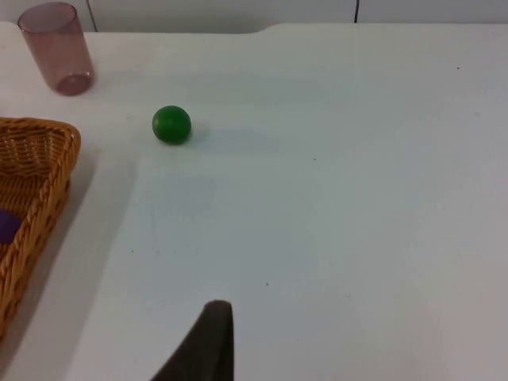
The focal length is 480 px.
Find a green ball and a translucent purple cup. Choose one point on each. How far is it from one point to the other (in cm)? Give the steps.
Green ball: pixel (172, 125), depth ≈ 55.1 cm
Translucent purple cup: pixel (57, 47), depth ≈ 59.6 cm
Offset in the image plane ≈ 17.9 cm
Depth offset = 59.6 - 55.1 = 4.5 cm
Distance = √(offset in the image plane² + depth offset²) = √(17.9² + 4.5²) = 18.5 cm
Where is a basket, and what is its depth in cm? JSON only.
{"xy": [40, 159], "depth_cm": 53.4}
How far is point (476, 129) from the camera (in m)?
0.58
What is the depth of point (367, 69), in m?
0.67
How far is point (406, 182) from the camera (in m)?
0.53
